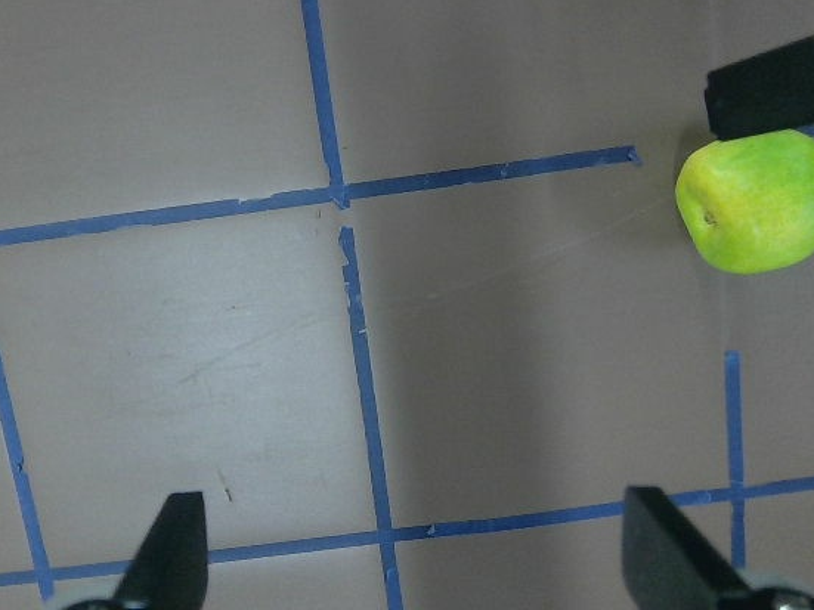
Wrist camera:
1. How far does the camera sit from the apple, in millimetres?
It's about 369mm away.
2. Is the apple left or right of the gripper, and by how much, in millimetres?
Something like 197mm right.
